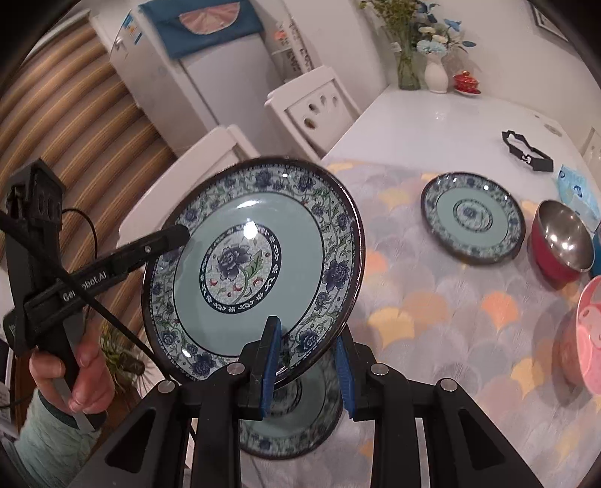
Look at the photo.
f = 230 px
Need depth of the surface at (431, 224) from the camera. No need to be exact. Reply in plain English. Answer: The camera is separated from the surface at (431, 224) by 0.28 metres.
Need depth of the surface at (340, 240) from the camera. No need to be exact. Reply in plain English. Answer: The camera is separated from the surface at (340, 240) by 0.13 metres.
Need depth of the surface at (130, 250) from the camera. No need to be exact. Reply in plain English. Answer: The camera is separated from the surface at (130, 250) by 0.12 metres.
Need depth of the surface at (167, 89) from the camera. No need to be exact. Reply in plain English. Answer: The camera is separated from the surface at (167, 89) by 0.62 metres.
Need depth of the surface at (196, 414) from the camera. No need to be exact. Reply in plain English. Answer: The camera is separated from the surface at (196, 414) by 0.06 metres.
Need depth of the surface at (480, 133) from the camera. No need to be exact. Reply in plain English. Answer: The camera is separated from the surface at (480, 133) by 0.38 metres.
